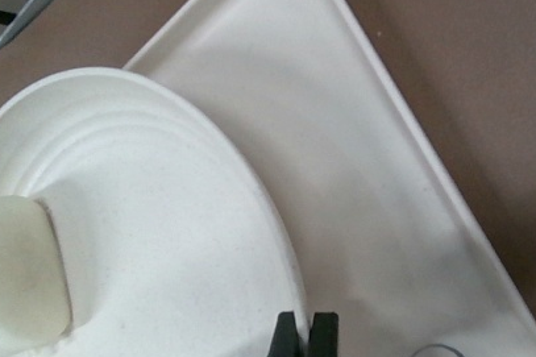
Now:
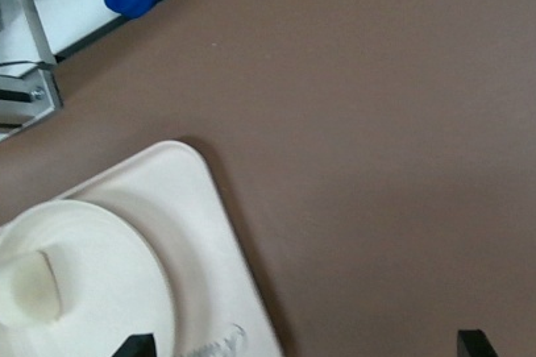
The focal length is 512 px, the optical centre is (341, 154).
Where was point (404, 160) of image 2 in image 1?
out of view
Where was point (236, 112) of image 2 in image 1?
out of view
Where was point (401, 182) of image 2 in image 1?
out of view
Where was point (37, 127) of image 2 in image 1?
[39, 17]
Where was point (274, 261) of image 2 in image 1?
[527, 177]
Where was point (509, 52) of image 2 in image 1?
out of view
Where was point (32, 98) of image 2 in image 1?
out of view
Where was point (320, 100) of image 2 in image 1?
out of view
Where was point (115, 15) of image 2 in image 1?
out of view
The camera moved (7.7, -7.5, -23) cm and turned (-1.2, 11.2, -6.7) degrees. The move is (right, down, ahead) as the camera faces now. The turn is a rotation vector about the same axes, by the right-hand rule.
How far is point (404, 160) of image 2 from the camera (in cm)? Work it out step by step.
Match in image 1: out of view, so can't triangulate
Depth ≈ 36.9 cm
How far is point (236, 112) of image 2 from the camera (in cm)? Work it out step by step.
Match in image 1: out of view, so can't triangulate
Depth ≈ 40.6 cm
